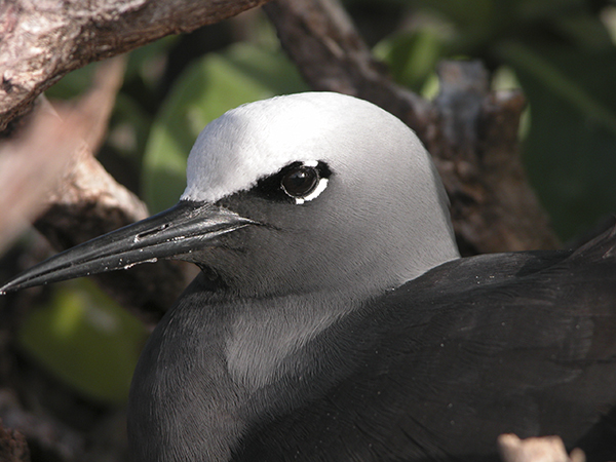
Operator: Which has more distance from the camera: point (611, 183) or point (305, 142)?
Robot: point (611, 183)
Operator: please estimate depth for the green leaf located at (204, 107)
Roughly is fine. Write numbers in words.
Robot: twenty-nine centimetres
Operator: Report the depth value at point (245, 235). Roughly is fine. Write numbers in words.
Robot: nineteen centimetres
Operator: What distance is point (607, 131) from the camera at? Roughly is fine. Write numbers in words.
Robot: thirty centimetres
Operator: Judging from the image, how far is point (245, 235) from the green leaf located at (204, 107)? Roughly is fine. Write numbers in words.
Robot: ten centimetres
